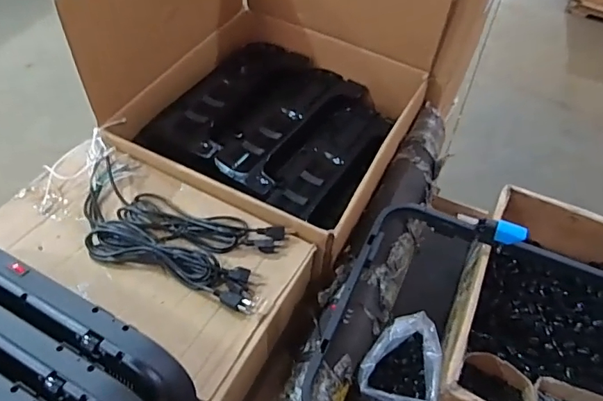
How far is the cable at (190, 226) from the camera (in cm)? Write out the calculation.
Opposite edges: (121, 207), (279, 247)
Actual size ≈ 29.9 cm
Size in the image = √((279 - 121)² + (247 - 207)²) = 163 px
Focal length ≈ 460 px
Depth = focal length × actual size / size in the image = 460 × 29.9 / 163 = 84.4 cm
